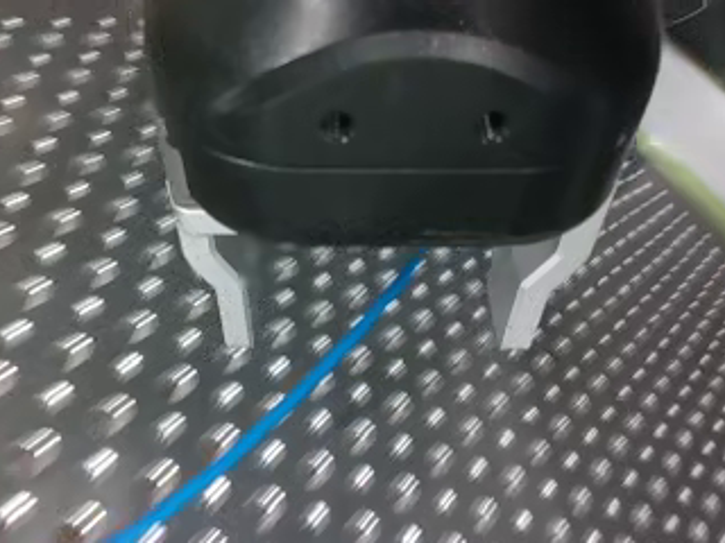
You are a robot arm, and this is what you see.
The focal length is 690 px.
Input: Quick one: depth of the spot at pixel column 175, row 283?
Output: 20 cm, roughly.
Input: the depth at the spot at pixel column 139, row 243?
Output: Its depth is about 21 cm.
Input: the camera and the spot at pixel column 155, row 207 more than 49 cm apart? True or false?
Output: False
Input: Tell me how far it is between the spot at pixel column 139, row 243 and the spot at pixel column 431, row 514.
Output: Around 12 cm.
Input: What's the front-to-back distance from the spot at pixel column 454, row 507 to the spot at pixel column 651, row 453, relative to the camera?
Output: The gap is 7 cm.
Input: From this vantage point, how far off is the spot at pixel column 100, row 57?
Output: Estimated at 26 cm.
